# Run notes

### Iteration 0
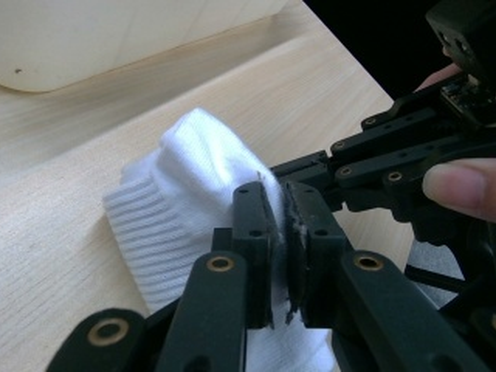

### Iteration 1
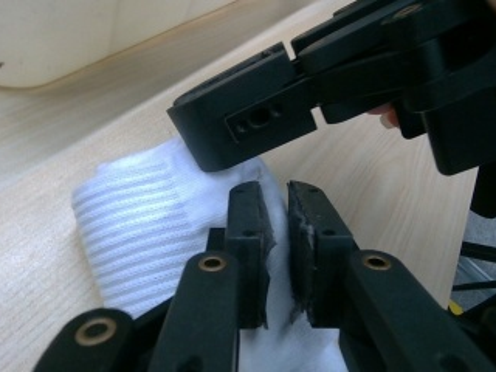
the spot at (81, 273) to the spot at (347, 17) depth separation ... 2 cm
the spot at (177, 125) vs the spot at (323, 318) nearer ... The spot at (323, 318)
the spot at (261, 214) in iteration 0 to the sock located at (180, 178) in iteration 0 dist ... 3 cm
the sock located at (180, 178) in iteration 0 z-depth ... 10 cm
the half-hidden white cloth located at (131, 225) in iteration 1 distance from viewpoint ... 9 cm
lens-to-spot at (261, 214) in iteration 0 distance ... 8 cm
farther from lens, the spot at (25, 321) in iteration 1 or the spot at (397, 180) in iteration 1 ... The spot at (397, 180) in iteration 1
